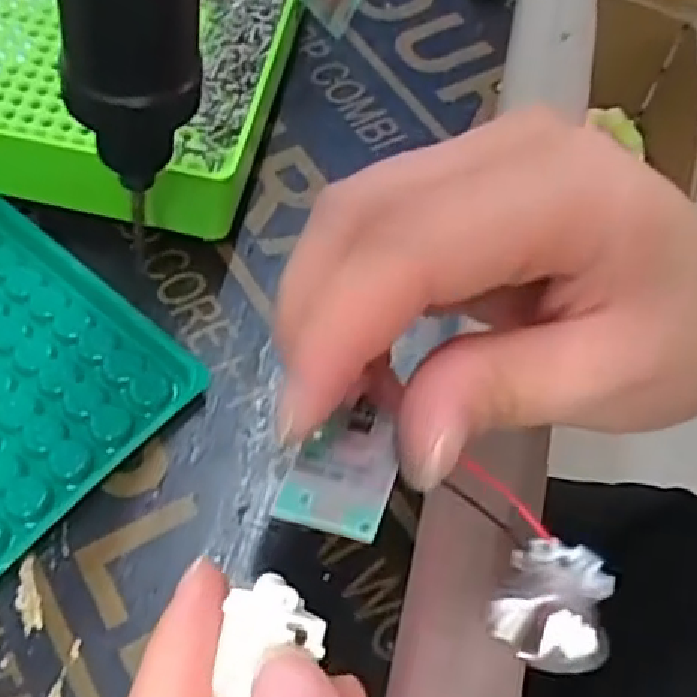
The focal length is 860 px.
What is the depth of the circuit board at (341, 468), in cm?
16.2
